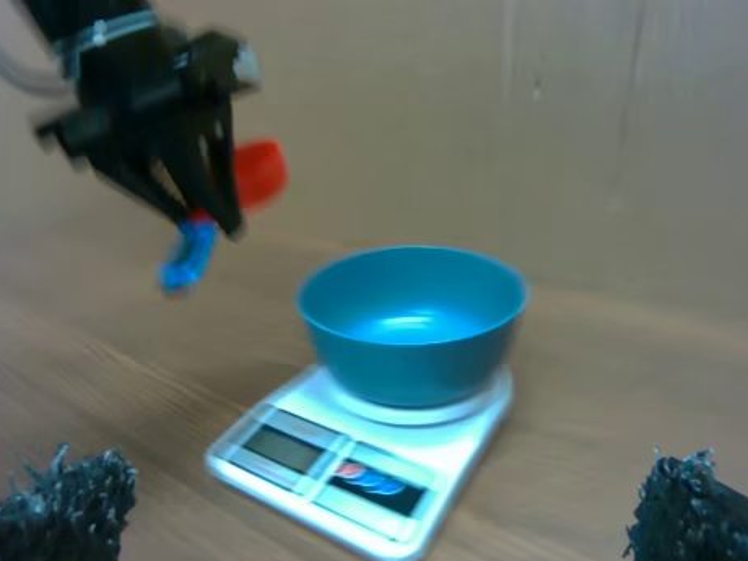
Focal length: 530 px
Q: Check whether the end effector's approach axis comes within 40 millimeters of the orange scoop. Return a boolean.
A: false
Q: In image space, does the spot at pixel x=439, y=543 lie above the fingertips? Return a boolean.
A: False.
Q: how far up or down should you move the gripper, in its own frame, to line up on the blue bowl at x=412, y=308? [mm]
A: For the arm to point straight at the blue bowl at x=412, y=308, its up/down shift in the end effector's frame is 137 millimeters down.
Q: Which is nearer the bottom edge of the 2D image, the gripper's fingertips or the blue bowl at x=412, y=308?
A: The gripper's fingertips are nearer the bottom of the 2D image than the blue bowl at x=412, y=308.
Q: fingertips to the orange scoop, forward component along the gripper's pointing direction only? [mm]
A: In the pointing direction, the distance still to close between the jaws and the orange scoop is 287 millimeters.
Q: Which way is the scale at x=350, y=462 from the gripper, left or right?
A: To bring the tool in line with the scale, nudge it left.
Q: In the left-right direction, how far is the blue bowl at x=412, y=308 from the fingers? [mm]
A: The lateral shift required before the jaws line up with the blue bowl is 16 millimeters to the right.
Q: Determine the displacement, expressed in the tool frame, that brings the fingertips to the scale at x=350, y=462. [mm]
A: The TCP reaches the scale at x=350, y=462 after a tool-frame translation of 28 millimeters to the left, 173 millimeters down and 194 millimeters forward.
